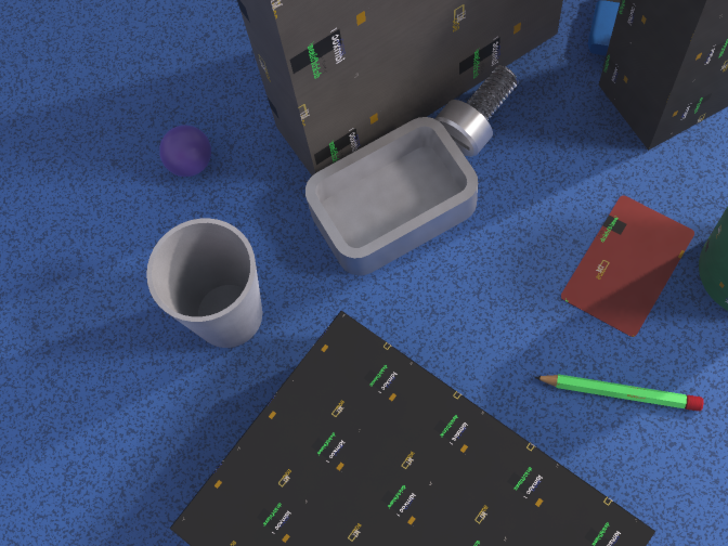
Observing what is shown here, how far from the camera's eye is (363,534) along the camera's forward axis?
599mm

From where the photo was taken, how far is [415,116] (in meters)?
0.744

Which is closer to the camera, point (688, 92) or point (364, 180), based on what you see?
point (688, 92)

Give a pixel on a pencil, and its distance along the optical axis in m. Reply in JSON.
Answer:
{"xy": [624, 391], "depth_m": 0.669}

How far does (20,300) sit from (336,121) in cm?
25.4

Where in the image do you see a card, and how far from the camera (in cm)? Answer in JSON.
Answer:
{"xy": [627, 265], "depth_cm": 70.6}

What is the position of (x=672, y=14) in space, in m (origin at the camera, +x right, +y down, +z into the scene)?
(0.175, -0.147, 0.611)

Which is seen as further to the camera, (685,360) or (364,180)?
(364,180)

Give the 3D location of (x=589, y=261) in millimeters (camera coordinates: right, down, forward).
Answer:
(149, -8, 708)

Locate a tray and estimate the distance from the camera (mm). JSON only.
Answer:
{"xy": [392, 195], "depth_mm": 733}

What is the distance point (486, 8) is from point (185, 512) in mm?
363

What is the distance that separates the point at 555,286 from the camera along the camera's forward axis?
0.705 m

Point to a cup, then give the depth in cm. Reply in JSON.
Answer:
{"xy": [207, 281], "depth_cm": 70.5}

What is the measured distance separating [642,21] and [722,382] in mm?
229

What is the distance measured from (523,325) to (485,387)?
0.159 feet

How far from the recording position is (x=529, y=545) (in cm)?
59.1

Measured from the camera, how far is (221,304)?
2.339 ft

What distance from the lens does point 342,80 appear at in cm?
64.5

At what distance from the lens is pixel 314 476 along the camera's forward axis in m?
0.613

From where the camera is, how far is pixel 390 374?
63.1 centimetres
